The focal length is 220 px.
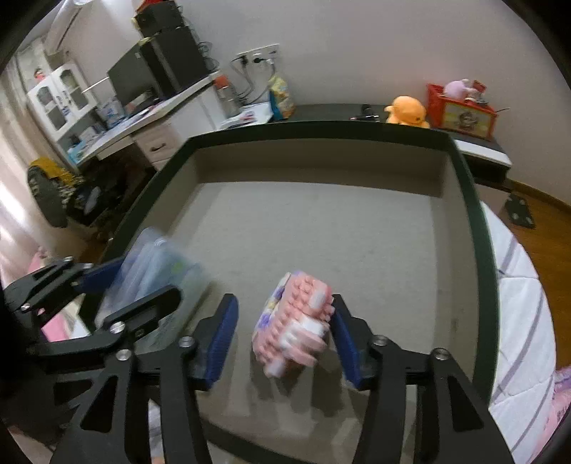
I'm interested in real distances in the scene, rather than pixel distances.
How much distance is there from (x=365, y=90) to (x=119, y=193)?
179.9 cm

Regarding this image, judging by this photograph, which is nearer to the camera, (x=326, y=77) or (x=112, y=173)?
(x=326, y=77)

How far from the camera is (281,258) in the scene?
0.525 feet

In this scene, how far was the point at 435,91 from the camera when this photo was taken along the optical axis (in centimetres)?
60.0

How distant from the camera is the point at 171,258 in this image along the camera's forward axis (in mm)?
136

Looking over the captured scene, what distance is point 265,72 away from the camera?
0.880m

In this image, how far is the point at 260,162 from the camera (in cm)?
21.1

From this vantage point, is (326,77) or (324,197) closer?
(324,197)

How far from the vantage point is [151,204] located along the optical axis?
0.190 metres

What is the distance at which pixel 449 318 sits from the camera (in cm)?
9.9

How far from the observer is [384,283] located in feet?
0.424

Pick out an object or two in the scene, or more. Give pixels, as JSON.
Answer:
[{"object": "striped white bedcover", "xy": [517, 303]}]

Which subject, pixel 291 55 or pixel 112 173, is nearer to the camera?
pixel 291 55

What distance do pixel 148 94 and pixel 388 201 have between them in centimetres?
162.7

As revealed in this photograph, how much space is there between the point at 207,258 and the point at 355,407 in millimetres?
155

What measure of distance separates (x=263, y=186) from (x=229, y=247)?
7.1cm

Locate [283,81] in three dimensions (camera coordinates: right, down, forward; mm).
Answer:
(13, -814, 880)

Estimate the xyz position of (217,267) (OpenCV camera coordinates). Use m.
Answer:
(-0.050, 0.019, 0.170)
